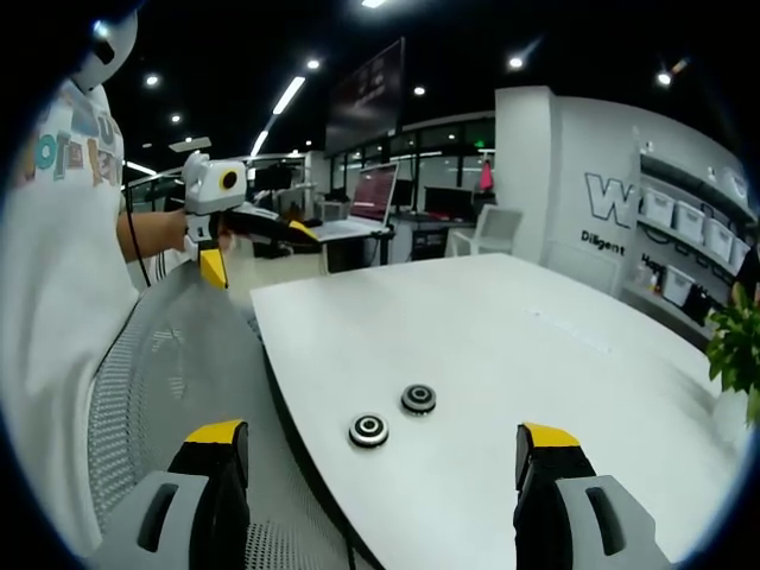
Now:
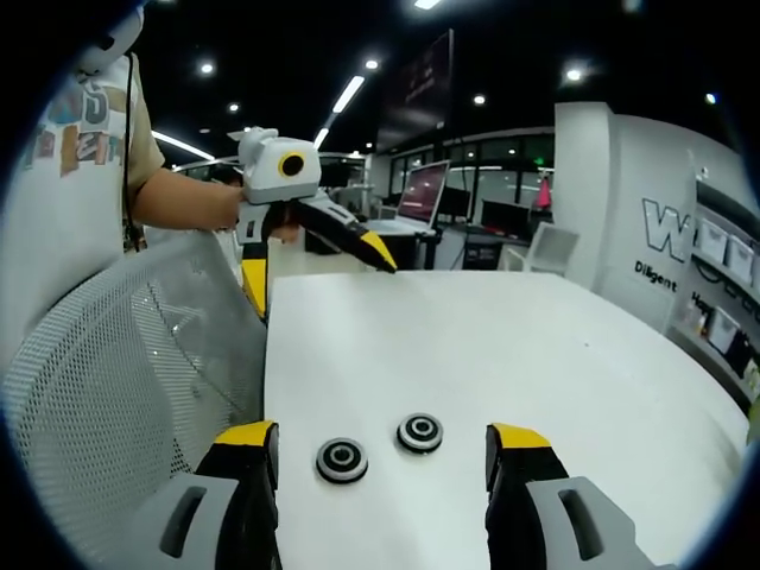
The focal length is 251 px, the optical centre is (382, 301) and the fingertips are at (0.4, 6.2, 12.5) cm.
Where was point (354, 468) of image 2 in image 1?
[379, 434]
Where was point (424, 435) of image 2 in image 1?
[422, 399]
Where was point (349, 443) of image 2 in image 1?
[372, 415]
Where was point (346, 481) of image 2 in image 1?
[374, 445]
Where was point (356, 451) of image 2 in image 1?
[379, 421]
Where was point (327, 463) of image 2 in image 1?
[358, 432]
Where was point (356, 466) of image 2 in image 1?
[381, 432]
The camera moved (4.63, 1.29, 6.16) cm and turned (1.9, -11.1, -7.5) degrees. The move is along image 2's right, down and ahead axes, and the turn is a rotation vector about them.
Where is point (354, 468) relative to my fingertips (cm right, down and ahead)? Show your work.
Same point in image 1: (379, 434)
Lens distortion: significant, but it mostly cancels in the depth
Without the rotation = (379, 434) rotated by (-1.9, 11.1, 7.5) degrees = (410, 448)
Shift in x = 410 - 354 = 56 px
Pixels from centre = 410 - 382 = 28 px
Depth = (focal length * move right - pixels from centre * move ahead) / shift = (251 * 4.63 - 28 * 6.16) / 56 = (1162.13 - 172.48) / 56 = 989.65 / 56 = 17.7 cm
Right of the camera: about -2.4 cm
Down from the camera: about 14.1 cm
Offset = (right, down, depth) - fingertips = (-2.4, 14.1, 17.7) - (0.4, 6.2, 12.5) = (-2.8, 7.9, 5.2) cm
Between the fingers? no
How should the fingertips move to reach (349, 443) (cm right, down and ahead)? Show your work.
Same point in image 1: (372, 415)
Lens distortion: significant, but it mostly cancels in the depth
Without the rotation = (372, 415) rotated by (-1.9, 11.1, 7.5) degrees = (405, 427)
Shift in x = 405 - 349 = 56 px
Pixels from centre = 405 - 382 = 23 px
Depth = (focal length * move right - pixels from centre * move ahead) / shift = (251 * 4.63 - 23 * 6.16) / 56 = (1162.13 - 141.68) / 56 = 1020.45 / 56 = 18.2 cm
Right of the camera: about -2.7 cm
Down from the camera: about 11.7 cm
Offset = (right, down, depth) - fingertips = (-2.7, 11.7, 18.2) - (0.4, 6.2, 12.5) = (-3.1, 5.5, 5.7) cm
Between the fingers? no
